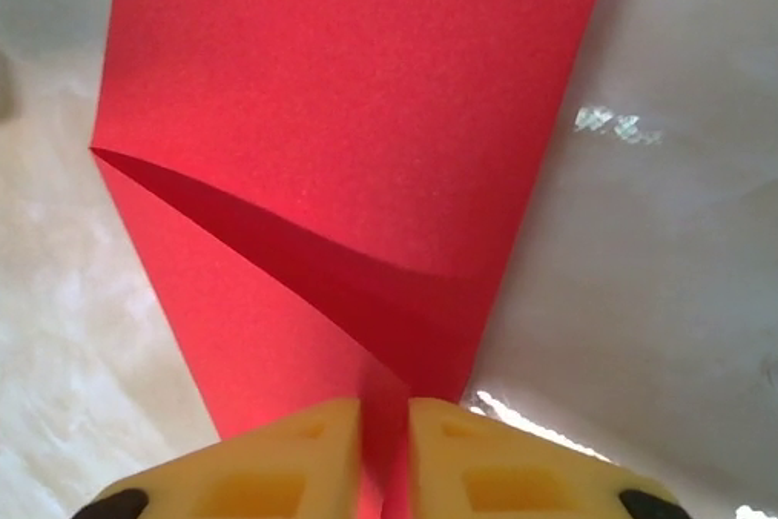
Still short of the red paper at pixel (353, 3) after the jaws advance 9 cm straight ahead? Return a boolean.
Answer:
False
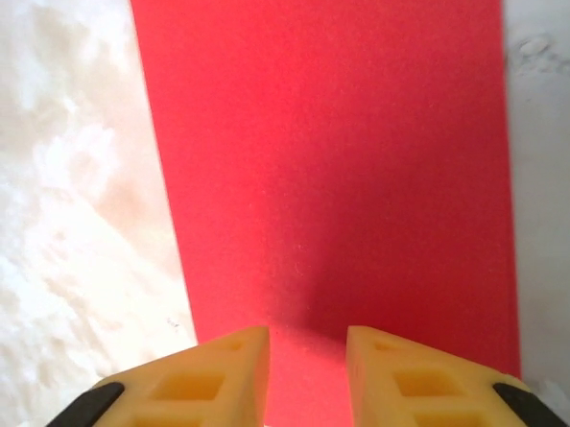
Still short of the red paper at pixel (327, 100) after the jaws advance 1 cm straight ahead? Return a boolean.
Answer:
True
